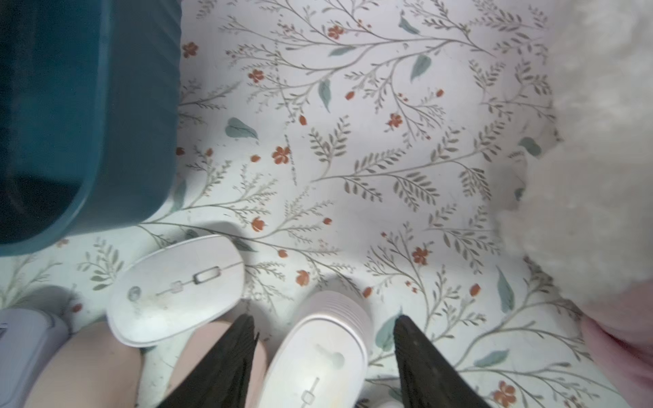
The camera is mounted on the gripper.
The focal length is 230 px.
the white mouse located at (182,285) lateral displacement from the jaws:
99 mm left
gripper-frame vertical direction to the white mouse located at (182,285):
down
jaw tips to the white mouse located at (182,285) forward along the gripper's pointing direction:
53 mm
